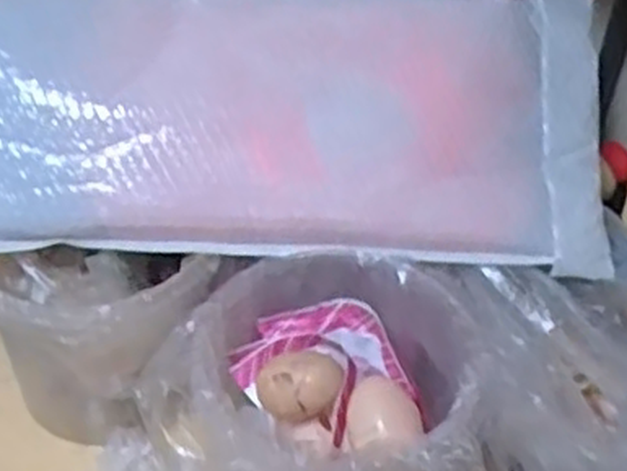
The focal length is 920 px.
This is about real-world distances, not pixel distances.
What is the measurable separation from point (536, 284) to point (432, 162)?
0.370 feet

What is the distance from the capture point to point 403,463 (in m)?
0.478

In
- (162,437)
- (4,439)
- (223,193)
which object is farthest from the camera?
(4,439)

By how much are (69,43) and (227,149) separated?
0.158 meters

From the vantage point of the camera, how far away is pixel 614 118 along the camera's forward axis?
81.3cm

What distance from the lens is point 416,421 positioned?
21.12 inches

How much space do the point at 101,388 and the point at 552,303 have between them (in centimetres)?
30.7

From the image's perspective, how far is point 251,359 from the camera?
57.0cm

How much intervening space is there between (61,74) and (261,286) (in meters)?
0.218

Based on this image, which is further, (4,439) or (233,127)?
(4,439)

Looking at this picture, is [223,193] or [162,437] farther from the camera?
[223,193]

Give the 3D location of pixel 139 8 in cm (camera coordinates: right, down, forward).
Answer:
(-11.8, -15.4, 62.1)

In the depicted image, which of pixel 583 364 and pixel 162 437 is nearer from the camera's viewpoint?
pixel 162 437

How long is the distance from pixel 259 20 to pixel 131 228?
0.165 m

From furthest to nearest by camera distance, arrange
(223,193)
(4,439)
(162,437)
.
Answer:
1. (4,439)
2. (223,193)
3. (162,437)

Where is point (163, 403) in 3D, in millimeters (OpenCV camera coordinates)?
(-88, 98, 534)

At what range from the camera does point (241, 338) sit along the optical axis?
0.603 meters

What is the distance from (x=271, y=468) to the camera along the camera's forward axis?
48.2cm

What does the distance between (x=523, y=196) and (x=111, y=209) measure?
271 millimetres

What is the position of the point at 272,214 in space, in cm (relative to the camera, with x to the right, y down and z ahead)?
(-2.6, -1.4, 58.7)

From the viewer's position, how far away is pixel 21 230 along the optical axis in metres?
0.576

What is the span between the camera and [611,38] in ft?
2.555

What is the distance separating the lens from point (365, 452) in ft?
1.591
